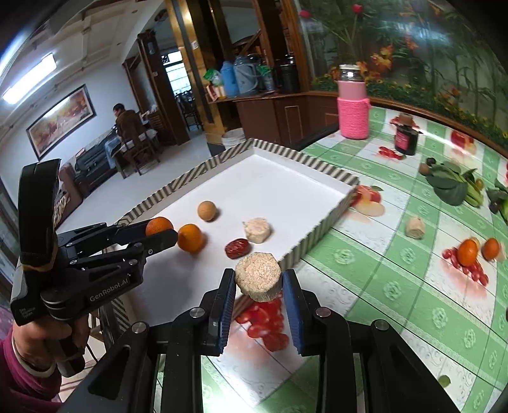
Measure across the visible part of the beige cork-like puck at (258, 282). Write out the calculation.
Actual span ≈ 3.2 cm
Opposite edges: (258, 252), (258, 301)
Span in the image = 301 - 252 = 49 px
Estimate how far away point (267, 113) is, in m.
1.300
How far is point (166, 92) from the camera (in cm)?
262.2
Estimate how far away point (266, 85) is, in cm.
127.3
